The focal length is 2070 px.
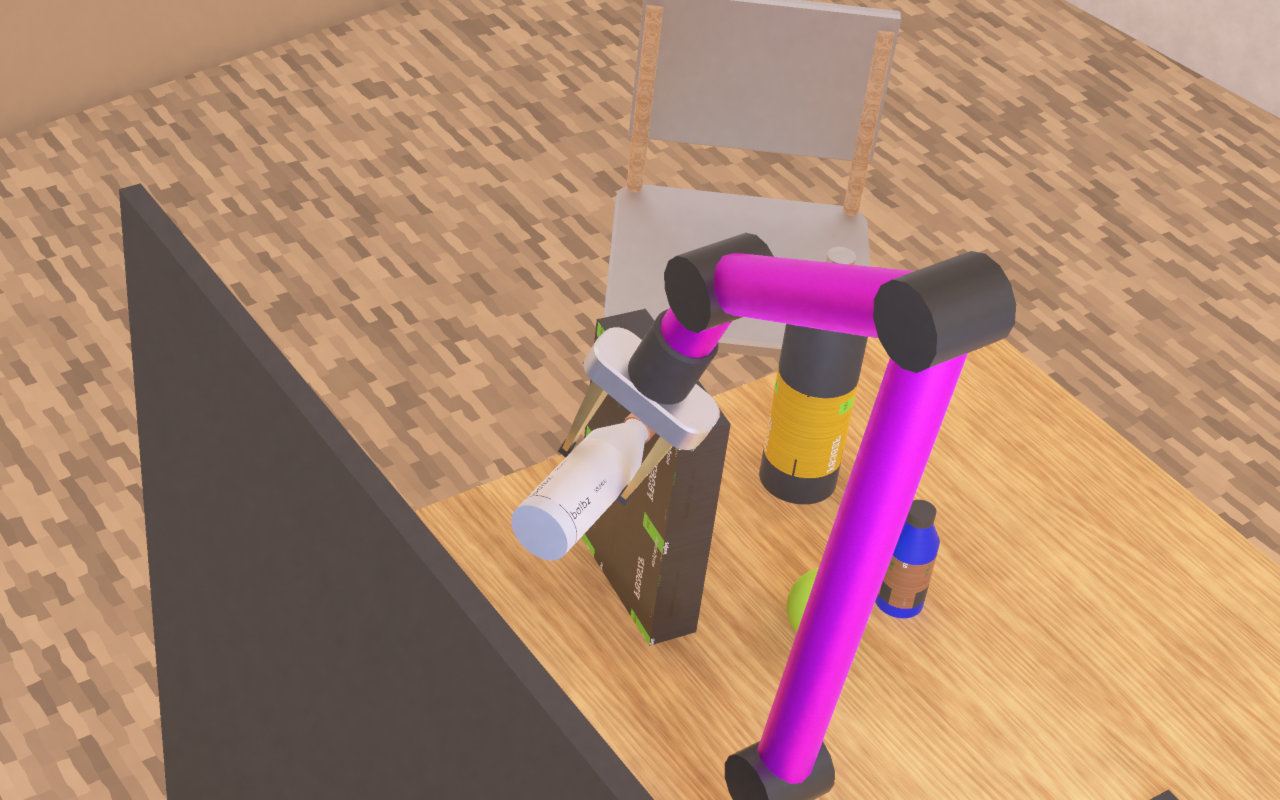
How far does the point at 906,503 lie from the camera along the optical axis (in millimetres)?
1508

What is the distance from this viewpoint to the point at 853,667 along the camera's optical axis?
2.12m

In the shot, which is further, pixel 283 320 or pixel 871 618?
pixel 283 320

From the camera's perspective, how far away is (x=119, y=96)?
4.49 m

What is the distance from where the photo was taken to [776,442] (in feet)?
7.42

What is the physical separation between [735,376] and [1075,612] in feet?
5.90

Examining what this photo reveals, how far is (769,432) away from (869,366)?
0.893ft

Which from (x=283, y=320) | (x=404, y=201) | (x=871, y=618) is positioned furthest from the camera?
(x=404, y=201)

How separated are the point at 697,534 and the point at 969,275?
70.7cm

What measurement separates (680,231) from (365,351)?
736 millimetres

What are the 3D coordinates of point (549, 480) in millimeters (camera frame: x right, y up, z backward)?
(-81, -72, -1857)

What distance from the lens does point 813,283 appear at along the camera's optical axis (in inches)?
59.58

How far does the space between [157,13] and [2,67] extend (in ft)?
1.20

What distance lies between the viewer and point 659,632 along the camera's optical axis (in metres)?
2.10

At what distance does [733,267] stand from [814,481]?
684 millimetres

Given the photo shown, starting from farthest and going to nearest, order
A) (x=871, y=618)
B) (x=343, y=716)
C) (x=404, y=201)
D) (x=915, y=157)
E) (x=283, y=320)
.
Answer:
(x=915, y=157) > (x=404, y=201) > (x=283, y=320) > (x=871, y=618) > (x=343, y=716)

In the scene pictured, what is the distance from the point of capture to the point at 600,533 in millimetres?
2168

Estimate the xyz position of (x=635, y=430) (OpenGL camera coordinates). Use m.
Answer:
(-0.004, -0.028, -1.931)

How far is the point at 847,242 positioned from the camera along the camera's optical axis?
11.618 ft

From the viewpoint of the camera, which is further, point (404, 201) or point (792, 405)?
point (404, 201)

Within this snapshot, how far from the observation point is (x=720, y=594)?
2179 millimetres

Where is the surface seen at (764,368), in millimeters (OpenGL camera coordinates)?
(240, 61, -3993)
